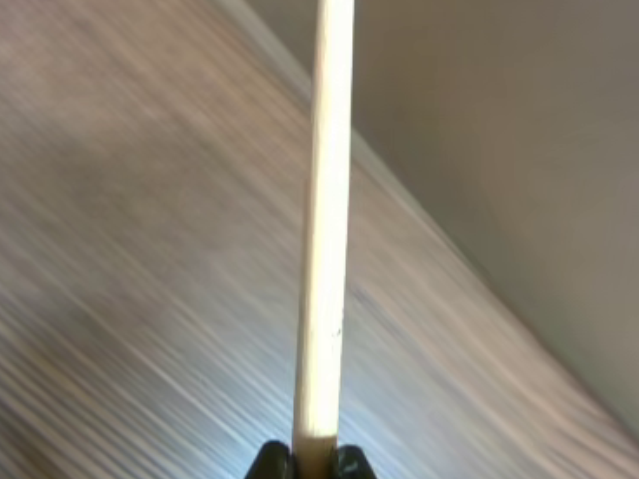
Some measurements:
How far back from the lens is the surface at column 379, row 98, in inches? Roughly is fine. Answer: It's roughly 10 in from the lens.
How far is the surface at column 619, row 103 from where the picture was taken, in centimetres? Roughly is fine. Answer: 17 cm or so.
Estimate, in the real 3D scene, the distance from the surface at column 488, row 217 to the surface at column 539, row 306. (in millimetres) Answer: Looks like 52 mm.
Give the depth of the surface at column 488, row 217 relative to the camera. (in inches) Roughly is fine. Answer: 10 in, roughly.
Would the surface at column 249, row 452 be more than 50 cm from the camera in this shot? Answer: no
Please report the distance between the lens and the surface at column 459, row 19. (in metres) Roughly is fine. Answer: I'd estimate 0.19 m.
